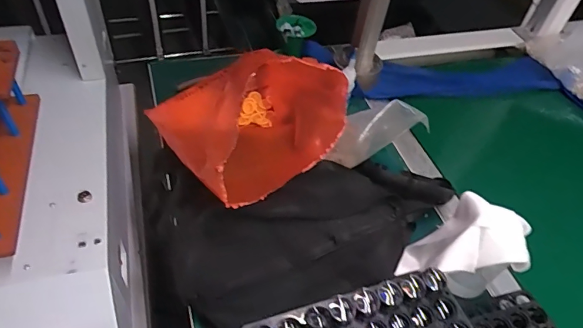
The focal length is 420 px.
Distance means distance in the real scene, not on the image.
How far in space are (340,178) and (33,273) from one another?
0.387 m

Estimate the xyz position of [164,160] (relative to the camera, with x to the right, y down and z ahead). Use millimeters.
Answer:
(-177, -5, 592)

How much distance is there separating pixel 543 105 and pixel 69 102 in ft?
2.969

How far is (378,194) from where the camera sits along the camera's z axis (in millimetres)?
559

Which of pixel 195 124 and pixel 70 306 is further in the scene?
pixel 195 124

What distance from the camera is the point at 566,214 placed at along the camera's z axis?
79.4 cm

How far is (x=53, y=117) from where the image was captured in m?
0.744

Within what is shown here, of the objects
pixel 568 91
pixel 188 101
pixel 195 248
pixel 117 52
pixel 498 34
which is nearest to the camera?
pixel 195 248

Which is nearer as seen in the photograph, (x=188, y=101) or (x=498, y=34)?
(x=188, y=101)

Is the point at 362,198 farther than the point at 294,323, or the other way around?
the point at 362,198

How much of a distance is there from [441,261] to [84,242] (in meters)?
0.419

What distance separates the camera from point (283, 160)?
21.56 inches

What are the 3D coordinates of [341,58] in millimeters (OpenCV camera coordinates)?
(87, -183, 736)

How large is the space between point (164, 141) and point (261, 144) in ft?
0.453

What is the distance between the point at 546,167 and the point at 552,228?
0.121 meters

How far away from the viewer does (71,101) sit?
2.418 feet

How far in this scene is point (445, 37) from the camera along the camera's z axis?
0.902 metres

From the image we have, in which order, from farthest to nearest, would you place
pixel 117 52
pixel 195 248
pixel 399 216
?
1. pixel 117 52
2. pixel 399 216
3. pixel 195 248

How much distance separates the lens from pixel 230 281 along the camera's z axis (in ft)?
1.573

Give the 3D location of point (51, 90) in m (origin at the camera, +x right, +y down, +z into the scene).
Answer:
(-0.423, -0.129, 0.748)

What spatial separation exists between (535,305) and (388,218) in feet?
0.612

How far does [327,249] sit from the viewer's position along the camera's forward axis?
51.3 cm

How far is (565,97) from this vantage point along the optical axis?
2.677ft
